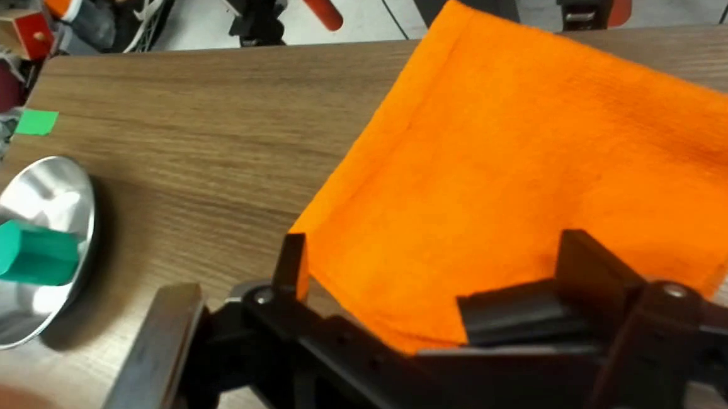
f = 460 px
(1) Depth reading at the surface at (491, 168)?
Solution: Estimated at 8.4 inches.
(2) i need the depth for the surface at (340, 375)
Solution: It's roughly 3.2 inches from the lens.
(3) Could you estimate how far the surface at (567, 41) is from the camera?
Solution: The surface at (567, 41) sits about 8.4 inches away.
(4) Distance from camera: which is greater, the surface at (463, 24) or the surface at (96, 185)?
Solution: Looks like the surface at (96, 185).
(5) For this image, is the camera closer to the surface at (526, 165) or not, when compared with the surface at (143, 114)? Write 1 for yes and 0 for no.
Solution: 1
